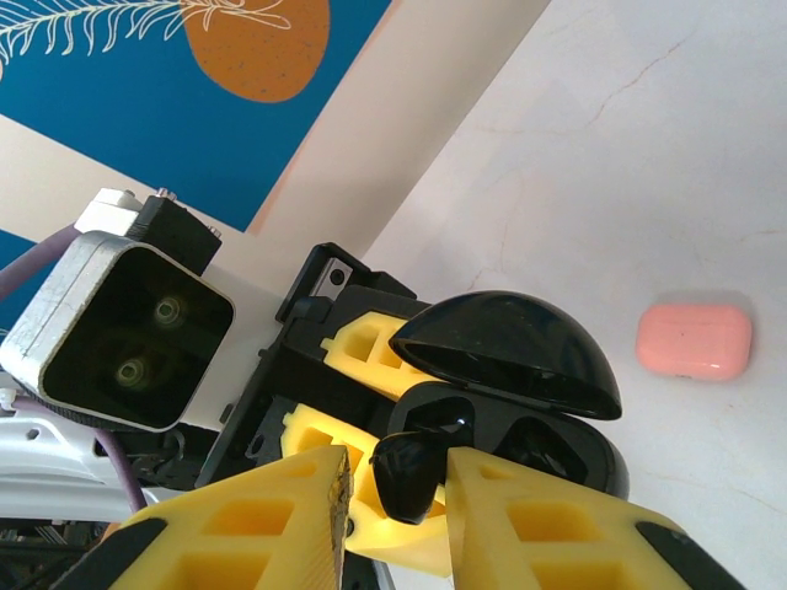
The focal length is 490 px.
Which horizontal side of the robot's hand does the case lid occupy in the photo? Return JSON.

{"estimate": "right"}

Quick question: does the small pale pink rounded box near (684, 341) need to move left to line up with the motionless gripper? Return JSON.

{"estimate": true}

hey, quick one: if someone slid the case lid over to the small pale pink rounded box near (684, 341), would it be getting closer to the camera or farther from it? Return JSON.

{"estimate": "farther"}

